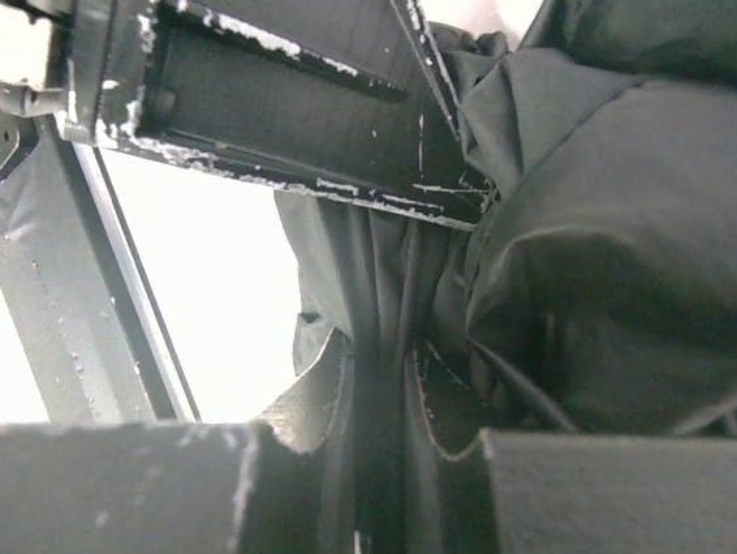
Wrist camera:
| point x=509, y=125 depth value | 12 cm |
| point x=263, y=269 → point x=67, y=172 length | 15 cm |
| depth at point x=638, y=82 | 12 cm |
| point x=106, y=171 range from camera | 26 cm |
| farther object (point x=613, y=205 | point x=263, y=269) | Point x=263, y=269 |
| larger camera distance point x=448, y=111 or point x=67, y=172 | Point x=67, y=172 |
